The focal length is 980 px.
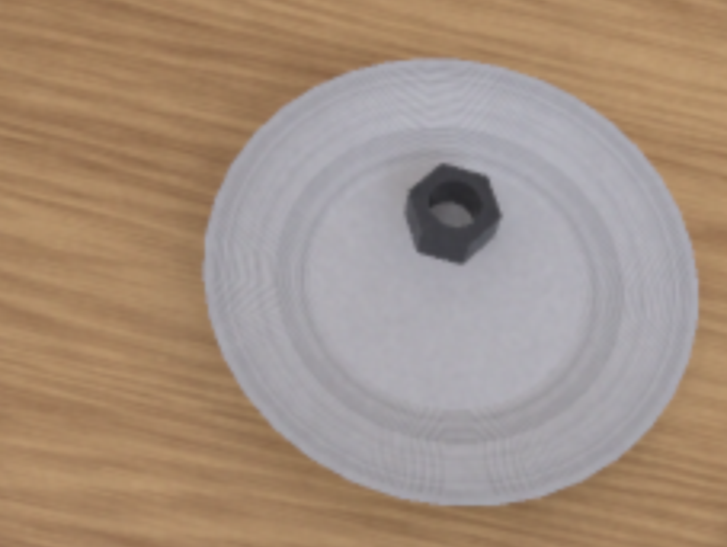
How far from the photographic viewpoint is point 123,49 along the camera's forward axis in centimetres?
42.0

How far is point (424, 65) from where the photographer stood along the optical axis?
15.73 inches

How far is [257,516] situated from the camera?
1.105 ft

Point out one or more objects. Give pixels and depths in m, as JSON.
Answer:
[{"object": "plate", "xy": [443, 337], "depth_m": 0.366}, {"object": "nut", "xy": [456, 193], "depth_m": 0.386}]

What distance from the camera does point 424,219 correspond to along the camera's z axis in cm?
36.9

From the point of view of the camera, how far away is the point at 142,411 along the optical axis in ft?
1.15

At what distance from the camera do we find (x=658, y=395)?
343 mm

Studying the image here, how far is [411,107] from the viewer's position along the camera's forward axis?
0.40 m

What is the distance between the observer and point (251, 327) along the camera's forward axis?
0.35 metres
